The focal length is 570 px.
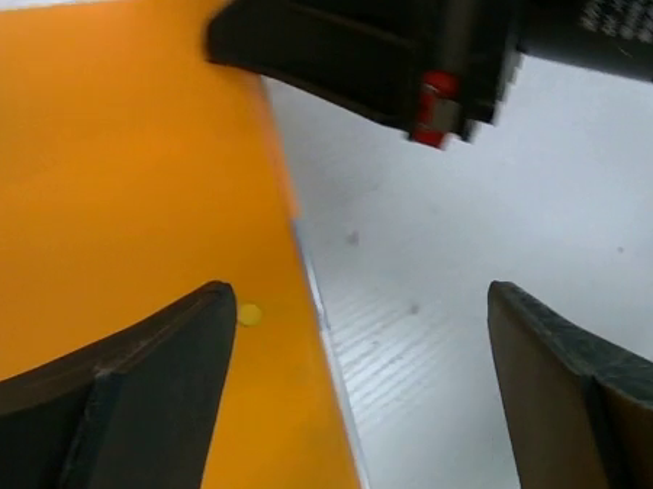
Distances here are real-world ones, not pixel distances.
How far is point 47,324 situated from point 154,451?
12.1cm

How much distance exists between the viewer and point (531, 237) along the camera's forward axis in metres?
0.300

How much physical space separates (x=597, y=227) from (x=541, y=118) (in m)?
0.073

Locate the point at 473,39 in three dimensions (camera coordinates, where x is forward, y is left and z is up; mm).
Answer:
(132, -35, 49)

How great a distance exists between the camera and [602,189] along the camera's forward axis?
0.324m

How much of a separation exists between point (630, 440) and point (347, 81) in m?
0.135

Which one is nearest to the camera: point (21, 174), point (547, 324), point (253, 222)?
point (547, 324)

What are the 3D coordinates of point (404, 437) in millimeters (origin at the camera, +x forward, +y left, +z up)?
(263, -36, -89)

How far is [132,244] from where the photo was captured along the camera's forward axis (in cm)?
21.5

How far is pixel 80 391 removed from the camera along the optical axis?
8.1cm

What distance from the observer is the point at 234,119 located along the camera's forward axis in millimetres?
230

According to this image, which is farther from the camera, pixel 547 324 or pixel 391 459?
pixel 391 459

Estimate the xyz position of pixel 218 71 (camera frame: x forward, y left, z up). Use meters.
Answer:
(0.229, 0.043, 0.069)

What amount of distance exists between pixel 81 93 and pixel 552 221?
0.238 meters

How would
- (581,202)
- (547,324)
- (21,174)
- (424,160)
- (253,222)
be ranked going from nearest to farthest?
(547,324), (21,174), (253,222), (424,160), (581,202)

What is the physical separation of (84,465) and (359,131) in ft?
0.679

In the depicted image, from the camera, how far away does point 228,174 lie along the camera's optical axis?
8.99 inches

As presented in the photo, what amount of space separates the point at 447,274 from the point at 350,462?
9.8 cm

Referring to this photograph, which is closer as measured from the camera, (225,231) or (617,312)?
(225,231)

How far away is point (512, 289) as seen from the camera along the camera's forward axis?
0.427 ft

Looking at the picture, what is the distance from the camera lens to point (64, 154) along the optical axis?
209 mm

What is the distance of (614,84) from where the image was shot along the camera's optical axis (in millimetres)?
334
